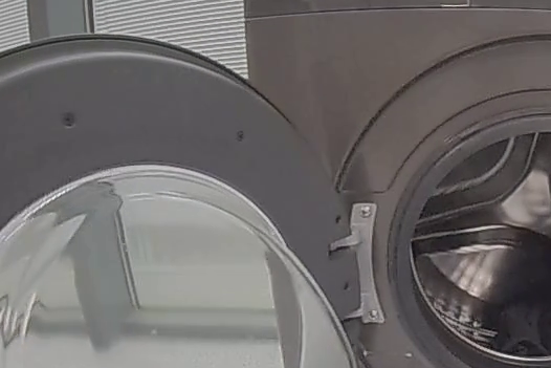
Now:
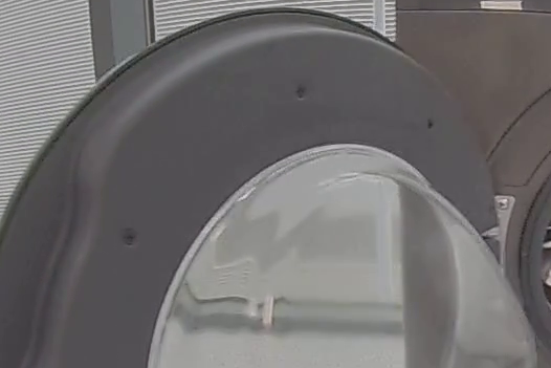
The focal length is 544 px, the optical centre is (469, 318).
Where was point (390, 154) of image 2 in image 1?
[191, 171]
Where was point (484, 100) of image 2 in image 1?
[337, 104]
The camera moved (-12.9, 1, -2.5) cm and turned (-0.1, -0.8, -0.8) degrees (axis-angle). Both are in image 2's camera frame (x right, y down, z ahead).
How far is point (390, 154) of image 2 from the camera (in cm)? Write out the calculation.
Same point in image 1: (191, 171)
Lens distortion: too large to triangulate
Estimated depth ≈ 37.2 cm
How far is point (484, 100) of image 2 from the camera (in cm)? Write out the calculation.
Same point in image 1: (337, 104)
Lens distortion: too large to triangulate
Estimated depth ≈ 50.8 cm
